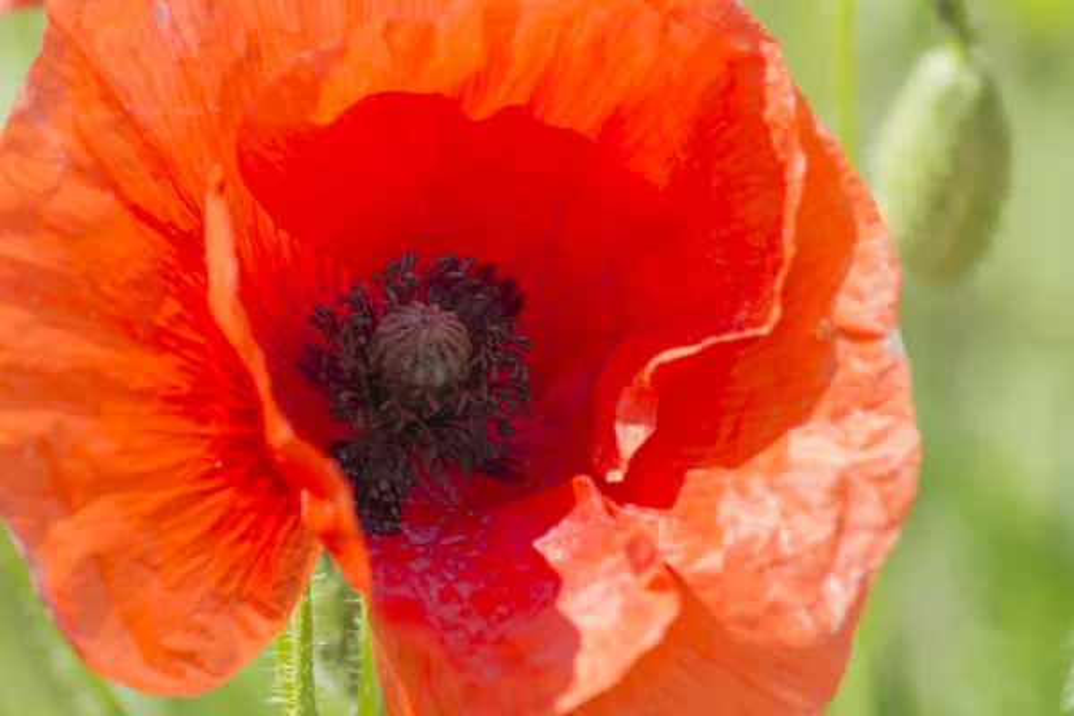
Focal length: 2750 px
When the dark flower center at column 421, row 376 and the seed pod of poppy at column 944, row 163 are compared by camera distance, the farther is the seed pod of poppy.
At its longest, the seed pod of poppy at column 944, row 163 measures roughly 0.020 meters.
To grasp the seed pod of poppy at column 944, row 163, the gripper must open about 0.012 meters.
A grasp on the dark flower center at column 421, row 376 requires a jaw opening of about 0.017 meters.
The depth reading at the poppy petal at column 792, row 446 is 0.179 meters.
